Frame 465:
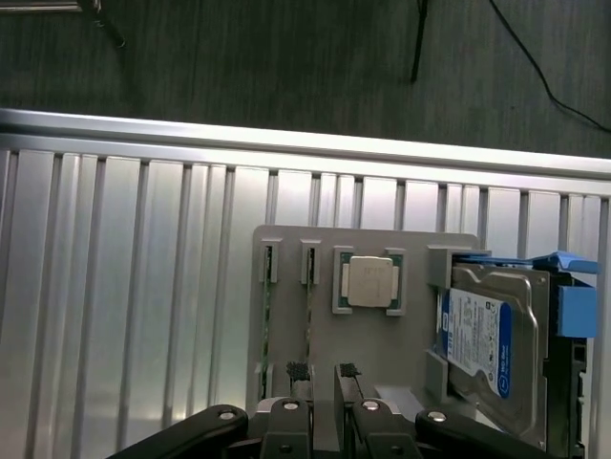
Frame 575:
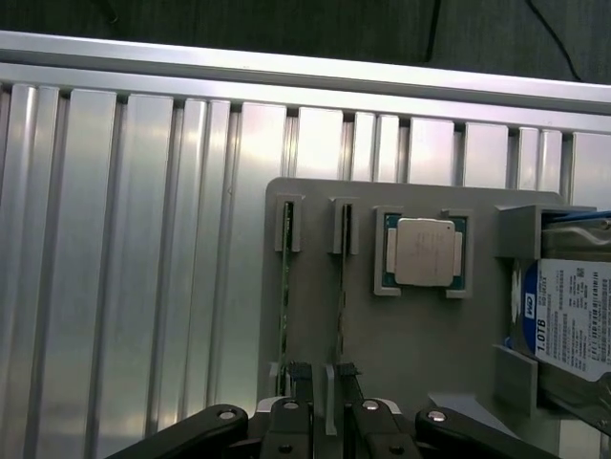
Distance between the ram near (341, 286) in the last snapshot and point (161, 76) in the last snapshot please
approximately 19.4 centimeters

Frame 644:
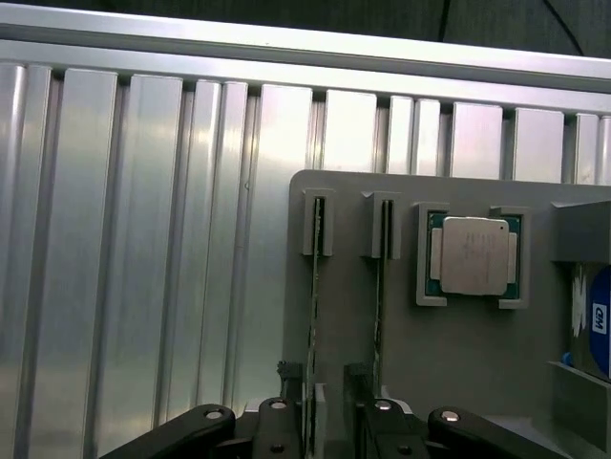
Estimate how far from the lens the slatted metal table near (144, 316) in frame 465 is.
approximately 33.8 centimeters

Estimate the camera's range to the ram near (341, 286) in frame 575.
approximately 23.6 centimeters

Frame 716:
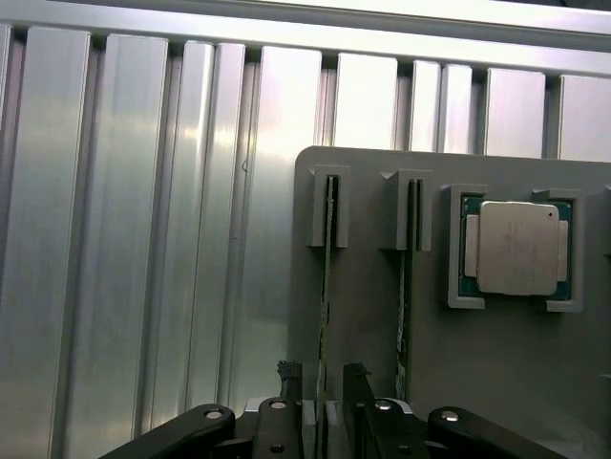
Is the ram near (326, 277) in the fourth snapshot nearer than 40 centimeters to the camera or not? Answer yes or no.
yes

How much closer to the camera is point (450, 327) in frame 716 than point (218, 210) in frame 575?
7.5 centimeters

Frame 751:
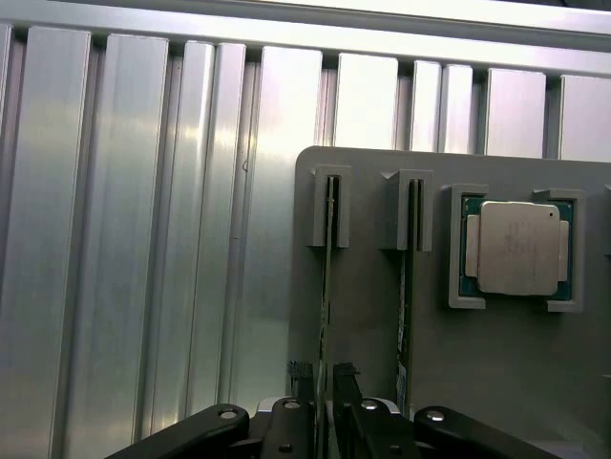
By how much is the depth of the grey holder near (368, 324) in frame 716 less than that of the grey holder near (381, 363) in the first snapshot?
15.6 centimeters

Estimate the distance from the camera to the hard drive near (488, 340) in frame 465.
approximately 24.8 centimeters

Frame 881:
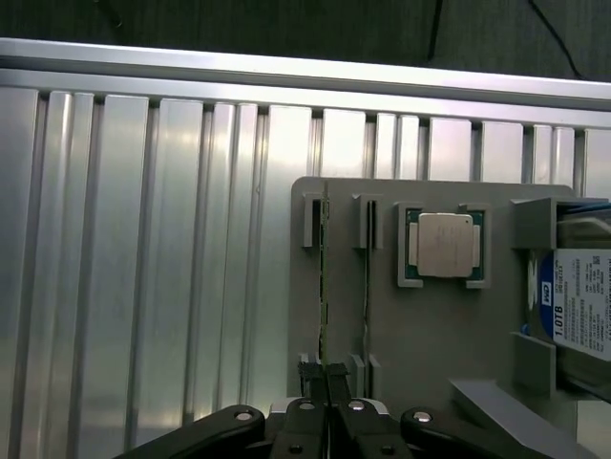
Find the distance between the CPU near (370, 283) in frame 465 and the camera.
approximately 32.7 centimeters

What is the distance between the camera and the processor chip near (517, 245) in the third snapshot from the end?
approximately 17.2 centimeters

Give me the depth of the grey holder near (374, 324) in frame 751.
approximately 18.2 centimeters

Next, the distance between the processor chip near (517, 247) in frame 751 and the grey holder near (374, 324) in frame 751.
approximately 7.5 centimeters

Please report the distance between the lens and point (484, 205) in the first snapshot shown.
approximately 35.9 centimeters

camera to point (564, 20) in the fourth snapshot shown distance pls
approximately 20.0 centimeters

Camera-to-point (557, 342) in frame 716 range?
approximately 18.5 centimeters

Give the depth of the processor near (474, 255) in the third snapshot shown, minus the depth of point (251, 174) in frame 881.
-6.5 centimeters

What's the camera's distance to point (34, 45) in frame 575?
approximately 25.7 centimeters

